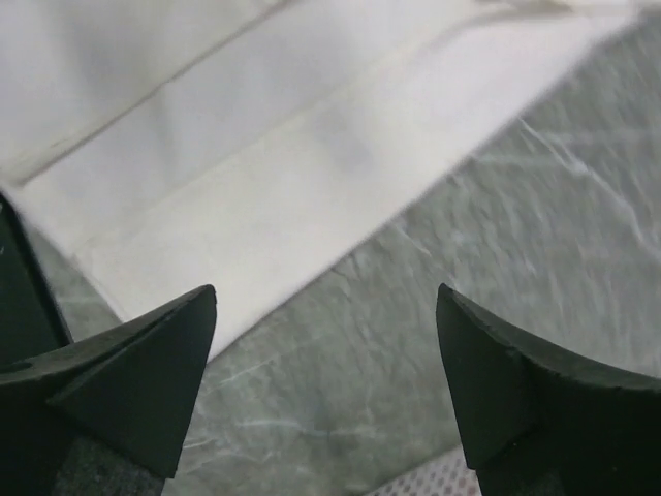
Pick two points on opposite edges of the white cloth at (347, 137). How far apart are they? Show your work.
True size ≈ 16.9 cm
Edges: (259, 24), (402, 208)
Apparent size = √((402 − 259)² + (208 − 24)²) = 233 px
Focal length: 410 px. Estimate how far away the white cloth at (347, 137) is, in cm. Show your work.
Distance = focal length × true size ÷ apparent size = 410 × 16.9 ÷ 233 = 29.7 cm
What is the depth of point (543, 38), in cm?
33.9
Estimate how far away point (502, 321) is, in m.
0.108
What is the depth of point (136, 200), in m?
0.273
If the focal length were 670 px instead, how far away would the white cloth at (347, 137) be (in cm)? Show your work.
Distance = focal length × true size ÷ apparent size = 670 × 16.9 ÷ 233 = 48.6 cm
